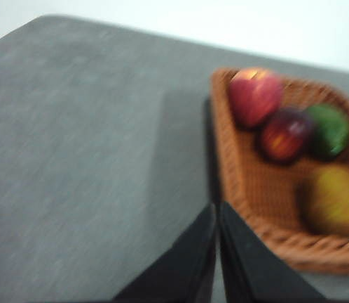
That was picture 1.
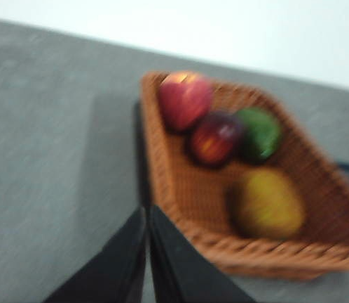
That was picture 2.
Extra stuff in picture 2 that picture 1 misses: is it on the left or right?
Right
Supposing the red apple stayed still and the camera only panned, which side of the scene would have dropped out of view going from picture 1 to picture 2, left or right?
Left
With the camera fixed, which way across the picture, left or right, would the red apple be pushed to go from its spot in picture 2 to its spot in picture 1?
Right
